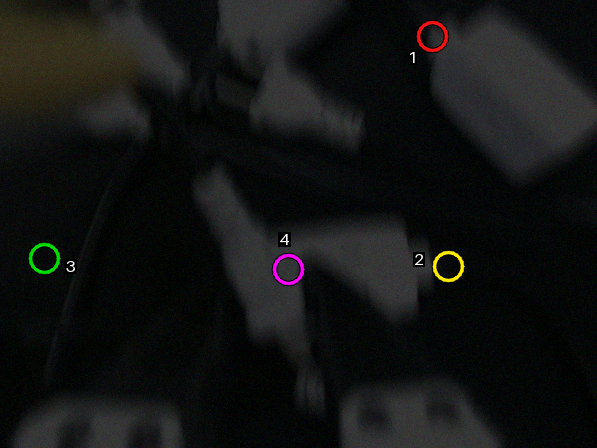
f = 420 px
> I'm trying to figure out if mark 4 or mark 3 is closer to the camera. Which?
Mark 4
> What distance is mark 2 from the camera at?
14.3 centimetres
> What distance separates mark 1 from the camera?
15.5 centimetres
